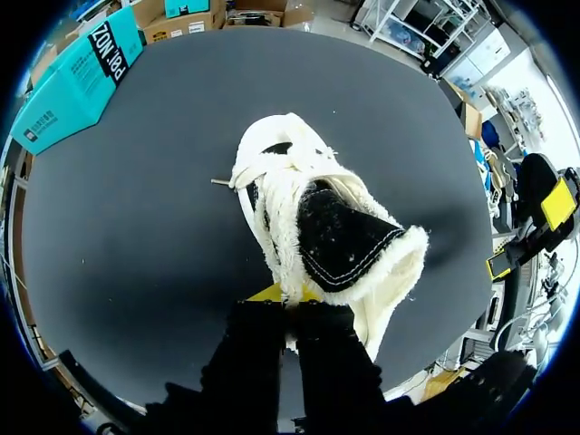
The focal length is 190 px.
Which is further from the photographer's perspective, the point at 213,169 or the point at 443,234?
the point at 443,234

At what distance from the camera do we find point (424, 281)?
0.681ft

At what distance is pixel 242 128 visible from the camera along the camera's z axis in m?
0.20

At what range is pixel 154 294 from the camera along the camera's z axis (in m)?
0.15

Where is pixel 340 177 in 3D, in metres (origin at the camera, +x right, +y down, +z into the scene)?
(0.031, -0.023, 0.120)

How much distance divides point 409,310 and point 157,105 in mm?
442

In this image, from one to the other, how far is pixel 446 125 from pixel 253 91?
0.43 m

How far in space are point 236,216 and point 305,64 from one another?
270 millimetres

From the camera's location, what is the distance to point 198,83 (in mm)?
205

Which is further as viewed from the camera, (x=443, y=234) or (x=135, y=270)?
(x=443, y=234)

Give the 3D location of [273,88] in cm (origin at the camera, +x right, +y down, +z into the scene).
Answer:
(-2.6, -17.1, 22.3)

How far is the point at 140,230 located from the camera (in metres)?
0.16

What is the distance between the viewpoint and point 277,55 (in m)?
0.24

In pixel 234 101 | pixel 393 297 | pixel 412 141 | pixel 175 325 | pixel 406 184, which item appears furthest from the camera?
pixel 412 141

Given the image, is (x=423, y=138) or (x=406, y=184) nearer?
(x=406, y=184)

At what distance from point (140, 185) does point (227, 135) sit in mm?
116

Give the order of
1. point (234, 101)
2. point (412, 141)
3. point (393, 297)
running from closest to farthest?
point (393, 297)
point (234, 101)
point (412, 141)

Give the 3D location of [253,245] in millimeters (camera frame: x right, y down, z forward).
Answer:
(-37, 31, 178)

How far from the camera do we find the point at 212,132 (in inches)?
7.60

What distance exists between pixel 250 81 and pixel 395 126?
9.15 inches

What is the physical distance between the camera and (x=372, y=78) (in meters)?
0.28

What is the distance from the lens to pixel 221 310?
0.16 metres

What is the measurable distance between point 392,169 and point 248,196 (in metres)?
0.19
